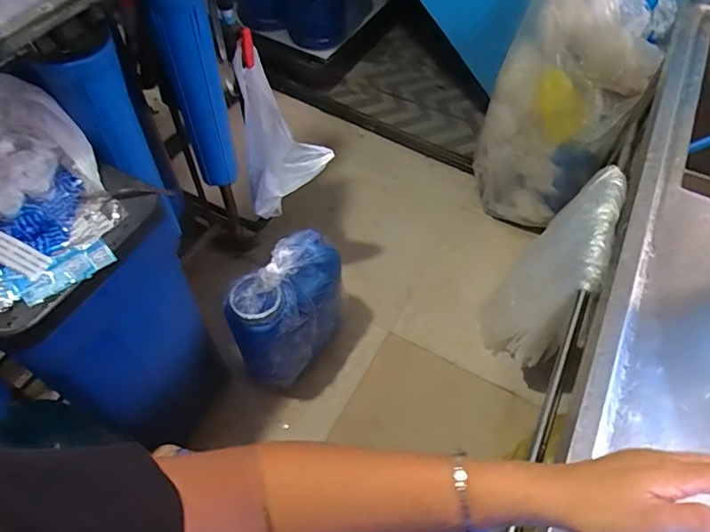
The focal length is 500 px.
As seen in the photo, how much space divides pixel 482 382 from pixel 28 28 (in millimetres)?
1347

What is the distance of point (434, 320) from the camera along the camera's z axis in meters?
1.577

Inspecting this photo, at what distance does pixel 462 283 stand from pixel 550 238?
1.604 ft

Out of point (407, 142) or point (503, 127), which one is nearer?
point (503, 127)

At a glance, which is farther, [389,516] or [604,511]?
[389,516]

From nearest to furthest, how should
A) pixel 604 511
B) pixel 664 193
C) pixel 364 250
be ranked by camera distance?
pixel 604 511 < pixel 664 193 < pixel 364 250

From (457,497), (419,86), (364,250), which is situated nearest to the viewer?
(457,497)

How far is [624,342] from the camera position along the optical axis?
23.90 inches

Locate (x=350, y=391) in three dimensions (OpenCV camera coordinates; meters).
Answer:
(-0.015, 0.377, 1.498)

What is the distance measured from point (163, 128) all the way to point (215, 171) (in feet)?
5.195

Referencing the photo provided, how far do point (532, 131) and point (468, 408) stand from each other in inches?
33.15

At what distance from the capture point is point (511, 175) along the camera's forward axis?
168.9 centimetres

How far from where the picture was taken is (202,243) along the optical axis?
1.801 metres

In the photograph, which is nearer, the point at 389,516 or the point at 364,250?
the point at 389,516

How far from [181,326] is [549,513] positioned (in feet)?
3.075

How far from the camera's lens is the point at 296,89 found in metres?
2.383

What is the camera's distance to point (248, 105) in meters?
1.372

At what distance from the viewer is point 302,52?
2196 mm

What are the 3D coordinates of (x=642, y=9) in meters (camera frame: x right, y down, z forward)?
(0.740, -0.660, 1.286)

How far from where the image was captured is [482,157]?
5.661 feet

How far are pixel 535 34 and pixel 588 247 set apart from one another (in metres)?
0.702

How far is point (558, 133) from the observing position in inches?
57.48

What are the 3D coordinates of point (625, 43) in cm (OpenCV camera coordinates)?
(67.0, -55.2, 123.7)
